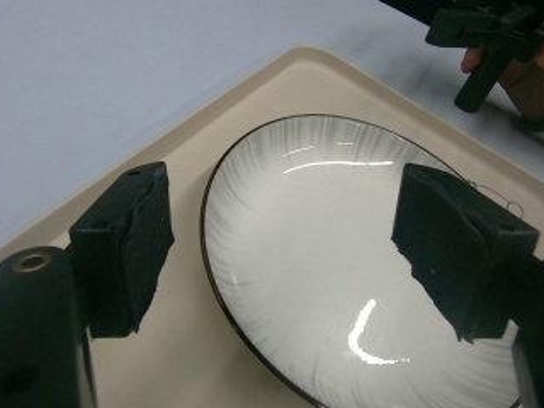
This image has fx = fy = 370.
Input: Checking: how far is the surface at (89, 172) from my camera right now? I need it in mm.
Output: 208 mm.
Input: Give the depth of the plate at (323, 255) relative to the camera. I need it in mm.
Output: 218 mm.
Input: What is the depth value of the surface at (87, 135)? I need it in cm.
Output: The surface at (87, 135) sits about 22.4 cm away.
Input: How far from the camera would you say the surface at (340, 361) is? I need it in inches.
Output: It's about 7.0 in away.
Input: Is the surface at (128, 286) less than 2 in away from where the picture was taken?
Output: No.
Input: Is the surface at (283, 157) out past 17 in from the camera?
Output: No.
